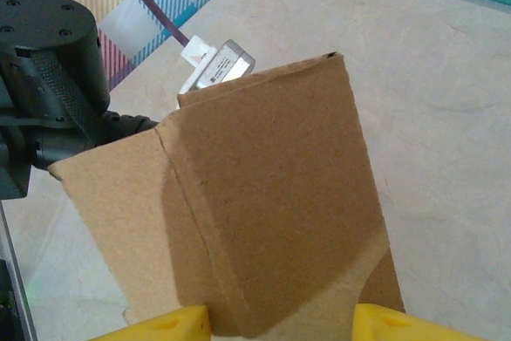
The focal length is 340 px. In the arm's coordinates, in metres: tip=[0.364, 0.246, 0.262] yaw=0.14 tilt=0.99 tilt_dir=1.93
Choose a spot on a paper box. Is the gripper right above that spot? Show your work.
Paper box: at (239, 208)
Where the gripper would land: (280, 323)
Error right in the image ≈ -0.002 m
Error up in the image ≈ 0.023 m
Image right, in the arm's axes = (cos(yaw), sin(yaw)) = (cos(0.14), sin(0.14)) = (0.990, 0.140)
Image up, in the arm's axes = (-sin(yaw), cos(yaw)) = (-0.140, 0.990)
Move = error right × image right + error up × image up = -0.002 × (0.990, 0.140) + 0.023 × (-0.140, 0.990) = (-0.005, 0.022) m
Target = tip + move = (0.364, 0.246) + (-0.005, 0.022) = (0.359, 0.268) m
Length of the move = √((-0.005)² + 0.022²) = 0.023 m
Lined up (within 0.02 m)? 0.023 ≥ 0.02, so no
